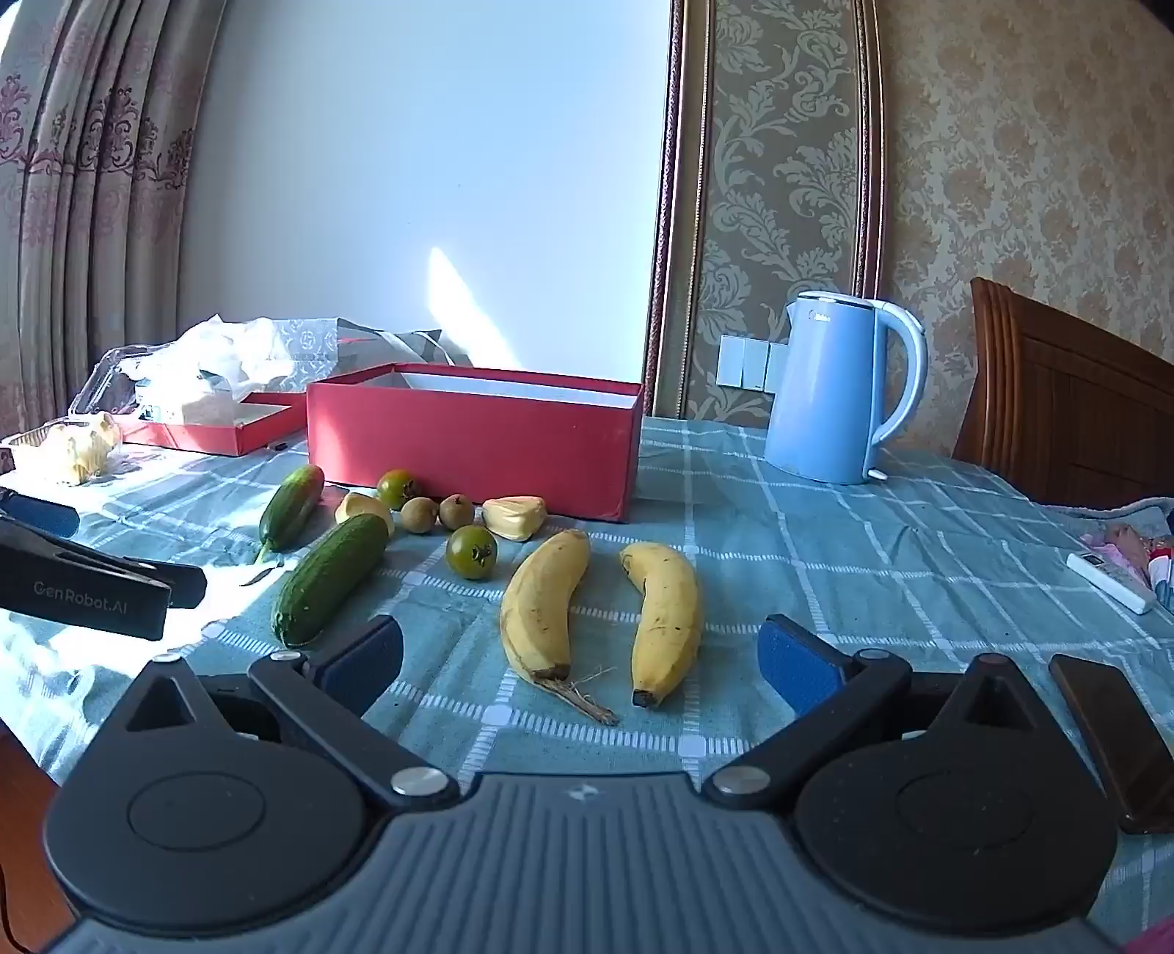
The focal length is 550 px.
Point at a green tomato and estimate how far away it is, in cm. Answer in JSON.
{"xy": [470, 551], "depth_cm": 34.4}
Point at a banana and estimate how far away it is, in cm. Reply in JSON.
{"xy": [662, 574], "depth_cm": 32.1}
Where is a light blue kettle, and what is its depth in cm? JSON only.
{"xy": [825, 432], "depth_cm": 62.1}
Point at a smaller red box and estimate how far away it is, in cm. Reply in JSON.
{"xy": [475, 432], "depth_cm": 44.9}
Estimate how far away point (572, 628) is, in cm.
31.0
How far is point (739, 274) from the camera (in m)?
0.879
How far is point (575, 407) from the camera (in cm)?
43.1
